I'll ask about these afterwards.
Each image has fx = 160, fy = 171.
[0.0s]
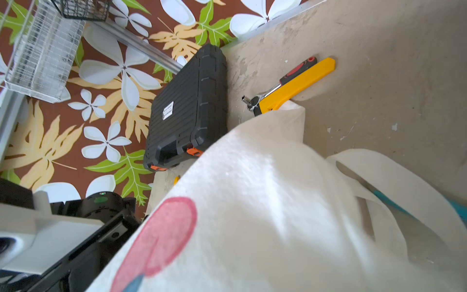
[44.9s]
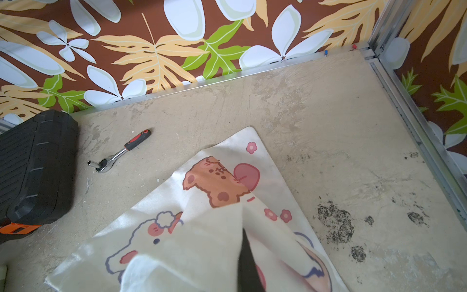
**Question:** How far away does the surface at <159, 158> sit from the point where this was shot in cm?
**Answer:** 38.0 cm

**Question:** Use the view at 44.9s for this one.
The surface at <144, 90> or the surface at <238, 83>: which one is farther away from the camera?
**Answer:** the surface at <144, 90>

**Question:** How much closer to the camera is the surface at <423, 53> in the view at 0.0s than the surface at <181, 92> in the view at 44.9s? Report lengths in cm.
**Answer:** 25.7 cm

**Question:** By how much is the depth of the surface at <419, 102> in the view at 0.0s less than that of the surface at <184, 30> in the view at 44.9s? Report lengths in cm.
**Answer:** 17.7 cm

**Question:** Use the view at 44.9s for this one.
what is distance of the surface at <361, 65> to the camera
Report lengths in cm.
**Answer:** 36.0 cm

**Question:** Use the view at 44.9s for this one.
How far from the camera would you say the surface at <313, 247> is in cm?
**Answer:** 24.9 cm

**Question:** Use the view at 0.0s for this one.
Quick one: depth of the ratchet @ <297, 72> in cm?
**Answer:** 29.3 cm

